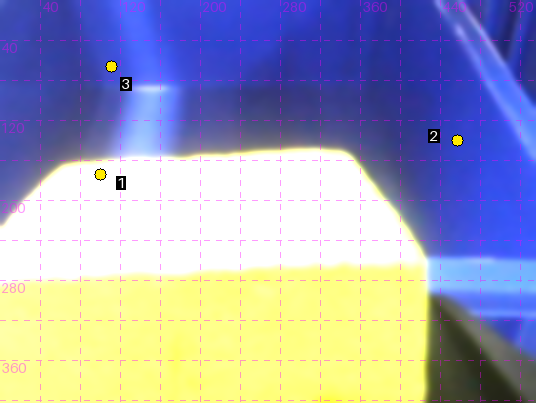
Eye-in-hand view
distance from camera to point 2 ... 0.458 m
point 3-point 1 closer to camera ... point 1
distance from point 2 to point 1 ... 0.390 m
